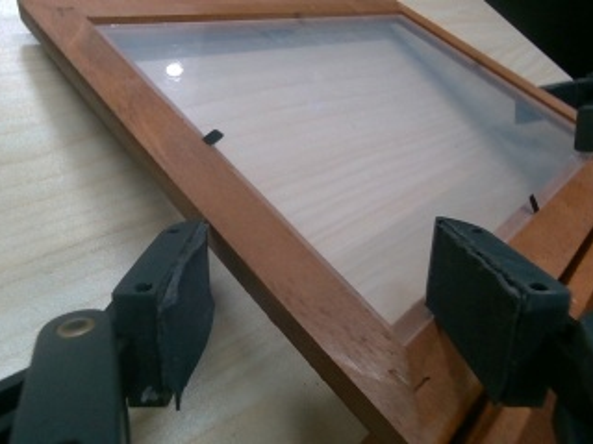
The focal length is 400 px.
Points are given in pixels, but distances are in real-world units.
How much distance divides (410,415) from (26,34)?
188 millimetres

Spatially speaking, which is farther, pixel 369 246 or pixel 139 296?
pixel 369 246

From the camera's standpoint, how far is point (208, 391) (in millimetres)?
114

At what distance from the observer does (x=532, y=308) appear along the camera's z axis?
6.7cm

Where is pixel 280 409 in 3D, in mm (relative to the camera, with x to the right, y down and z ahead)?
(-5, 57, 121)

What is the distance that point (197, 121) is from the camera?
160 millimetres

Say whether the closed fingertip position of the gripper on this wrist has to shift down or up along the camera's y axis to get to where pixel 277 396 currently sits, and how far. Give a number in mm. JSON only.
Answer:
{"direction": "down", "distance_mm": 46}

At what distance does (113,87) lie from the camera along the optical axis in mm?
124

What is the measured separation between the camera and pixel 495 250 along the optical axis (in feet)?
0.271

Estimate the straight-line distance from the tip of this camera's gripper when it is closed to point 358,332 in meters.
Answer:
0.033

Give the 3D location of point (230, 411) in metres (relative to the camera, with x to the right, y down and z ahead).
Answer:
(-0.019, 0.054, 0.114)

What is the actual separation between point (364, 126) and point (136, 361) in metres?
0.166

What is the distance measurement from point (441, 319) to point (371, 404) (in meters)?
0.027

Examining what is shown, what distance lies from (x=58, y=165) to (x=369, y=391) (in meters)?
0.119

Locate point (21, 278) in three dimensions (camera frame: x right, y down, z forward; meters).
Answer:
(-0.076, 0.016, 0.108)

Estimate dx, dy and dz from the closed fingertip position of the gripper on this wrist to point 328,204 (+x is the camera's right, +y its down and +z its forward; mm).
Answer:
(7, -14, 41)

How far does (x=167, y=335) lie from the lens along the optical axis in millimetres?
68

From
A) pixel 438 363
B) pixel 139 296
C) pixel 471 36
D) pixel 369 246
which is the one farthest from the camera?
pixel 471 36

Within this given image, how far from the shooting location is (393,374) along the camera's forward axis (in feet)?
0.273

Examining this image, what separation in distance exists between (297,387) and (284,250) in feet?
0.187

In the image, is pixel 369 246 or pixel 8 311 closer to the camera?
pixel 8 311

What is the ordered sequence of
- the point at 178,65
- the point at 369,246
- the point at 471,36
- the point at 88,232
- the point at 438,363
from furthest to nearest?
the point at 471,36
the point at 178,65
the point at 369,246
the point at 88,232
the point at 438,363

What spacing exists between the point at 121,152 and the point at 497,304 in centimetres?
12.9

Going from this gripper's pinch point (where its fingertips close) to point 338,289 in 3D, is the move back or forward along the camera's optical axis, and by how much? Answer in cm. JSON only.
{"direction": "back", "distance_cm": 2.3}

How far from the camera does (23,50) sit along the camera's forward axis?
0.150 m

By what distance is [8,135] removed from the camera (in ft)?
0.421

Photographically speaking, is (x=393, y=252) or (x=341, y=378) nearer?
(x=341, y=378)
